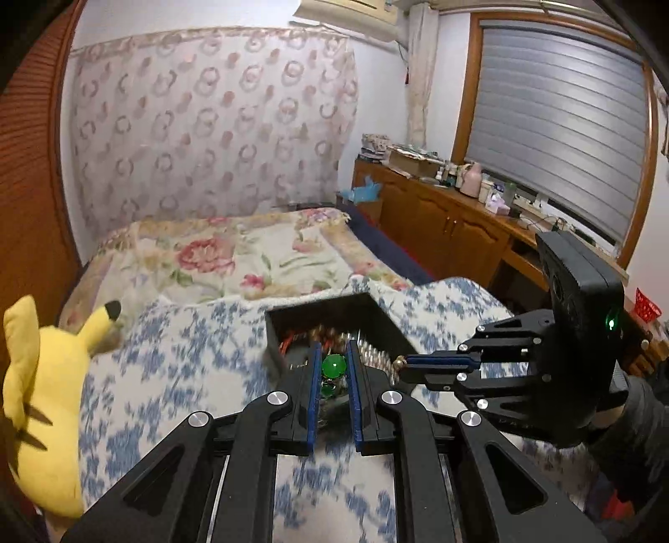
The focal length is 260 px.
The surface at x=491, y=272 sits 124.9 centimetres from the camera.
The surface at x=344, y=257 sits 106.7 centimetres from the camera.
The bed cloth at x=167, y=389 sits 22.0 centimetres from the camera.
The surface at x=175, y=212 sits 164.9 centimetres from the camera.
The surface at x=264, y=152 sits 174.3 centimetres from the camera.
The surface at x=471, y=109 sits 143.8 centimetres from the camera.
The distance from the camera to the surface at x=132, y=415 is 18.0 centimetres.
